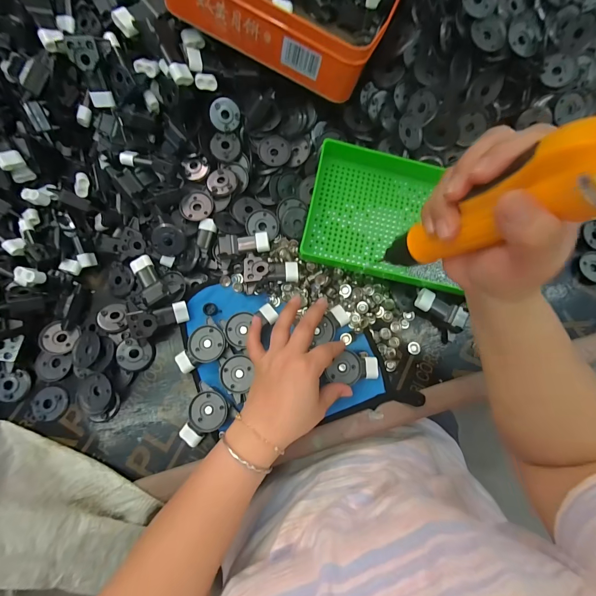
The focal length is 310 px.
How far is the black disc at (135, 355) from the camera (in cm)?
37.1
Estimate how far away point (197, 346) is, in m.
0.360
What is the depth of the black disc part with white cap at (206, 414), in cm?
35.6
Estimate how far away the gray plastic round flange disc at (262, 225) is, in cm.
41.0
